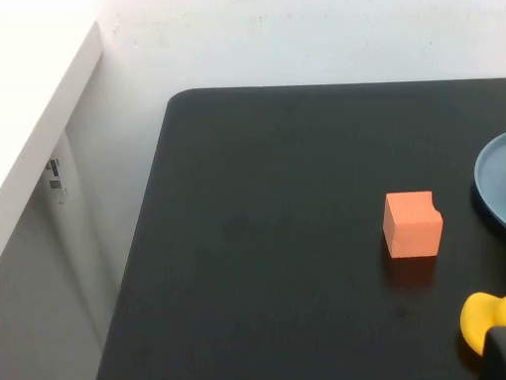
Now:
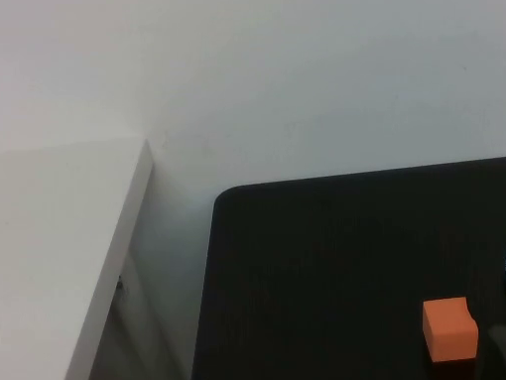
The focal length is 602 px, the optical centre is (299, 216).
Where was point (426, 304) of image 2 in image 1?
[389, 196]
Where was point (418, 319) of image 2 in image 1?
[379, 220]
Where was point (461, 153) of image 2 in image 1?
[434, 70]
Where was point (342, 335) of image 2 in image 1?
[297, 228]
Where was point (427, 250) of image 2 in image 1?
[392, 156]
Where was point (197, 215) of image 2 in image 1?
[149, 118]
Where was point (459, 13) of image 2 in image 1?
out of view
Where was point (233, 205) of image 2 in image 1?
[187, 106]
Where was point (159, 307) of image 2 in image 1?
[100, 221]
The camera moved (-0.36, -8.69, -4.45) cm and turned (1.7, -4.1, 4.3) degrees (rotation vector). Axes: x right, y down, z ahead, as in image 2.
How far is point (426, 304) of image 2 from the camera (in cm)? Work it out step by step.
Same point in image 1: (389, 196)
Lens distortion: small
Corrected for the turn = (389, 196) rotated by (-1.7, 4.1, -4.3) degrees = (432, 205)
Parallax in y = 205 - 304 = -99 px
Pixels from centre = 205 - 216 = -11 px
Depth = (focal length * move down - pixels from centre * move ahead) / parallax = (602 * (-8.69) - (-11) * (-4.45)) / (-99) = (-5231.38 - 48.95) / (-99) = -5280.33 / (-99) = 53.3 cm
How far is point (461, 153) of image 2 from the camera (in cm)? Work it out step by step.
Same point in image 1: (434, 70)
Lens distortion: small
Corrected for the turn = (434, 70) rotated by (-1.7, 4.1, -4.3) degrees = (468, 75)
Parallax in y = 75 - 153 = -78 px
Pixels from centre = 75 - 216 = -141 px
Depth = (focal length * move down - pixels from centre * move ahead) / parallax = (602 * (-8.69) - (-141) * (-4.45)) / (-78) = (-5231.38 - 627.45) / (-78) = -5858.83 / (-78) = 75.1 cm
